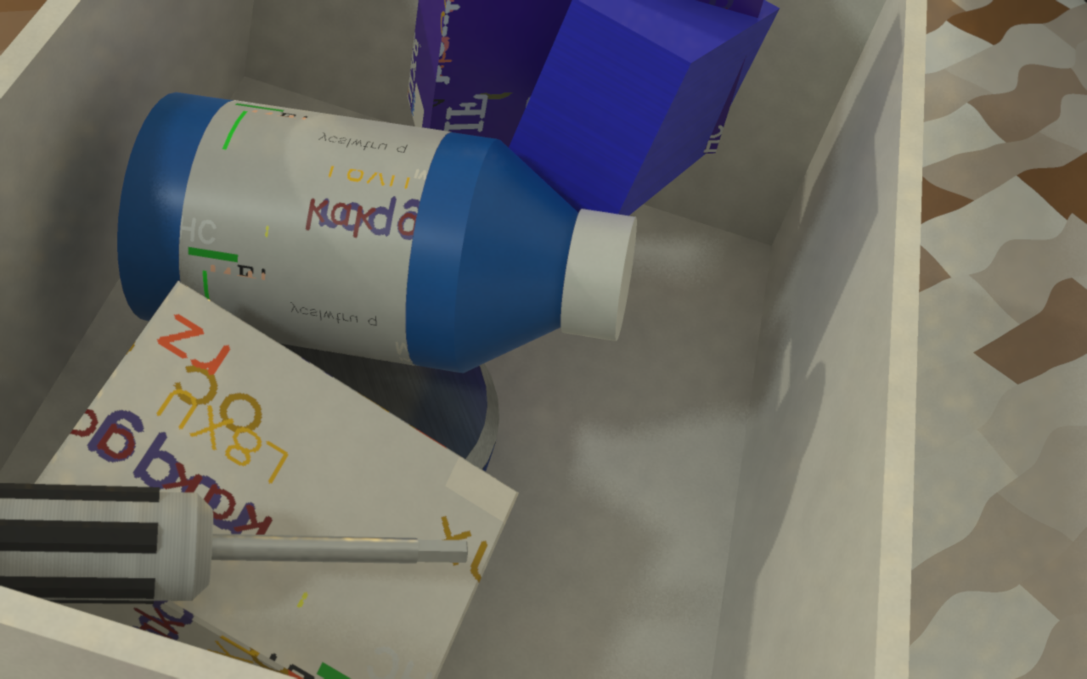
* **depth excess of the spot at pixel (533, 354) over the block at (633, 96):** 95 millimetres
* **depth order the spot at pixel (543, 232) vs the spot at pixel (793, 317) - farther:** the spot at pixel (793, 317)
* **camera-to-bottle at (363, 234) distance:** 345 millimetres
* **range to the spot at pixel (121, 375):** 319 millimetres
